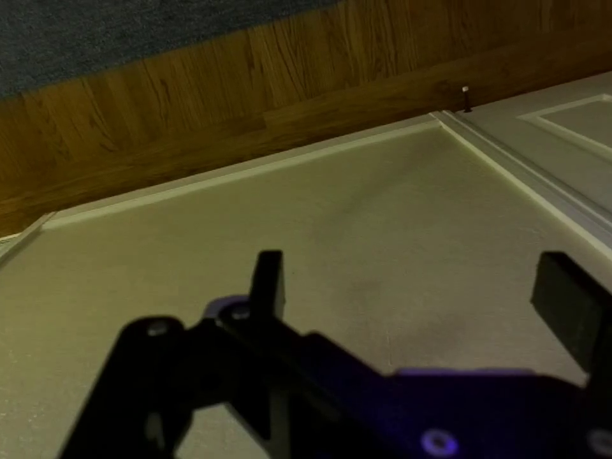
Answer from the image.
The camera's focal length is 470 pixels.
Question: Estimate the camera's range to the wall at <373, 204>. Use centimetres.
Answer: 97.9 centimetres, roughly.

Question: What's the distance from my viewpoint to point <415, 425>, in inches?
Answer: The depth is 2.8 inches.

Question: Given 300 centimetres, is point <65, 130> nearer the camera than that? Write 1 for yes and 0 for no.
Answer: 1

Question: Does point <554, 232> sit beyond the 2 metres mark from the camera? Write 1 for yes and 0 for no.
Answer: 0

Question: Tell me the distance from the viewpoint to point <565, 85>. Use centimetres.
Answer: The camera is 136.6 centimetres from point <565, 85>.

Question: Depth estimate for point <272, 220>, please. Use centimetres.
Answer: It's roughly 103.9 centimetres from the lens.

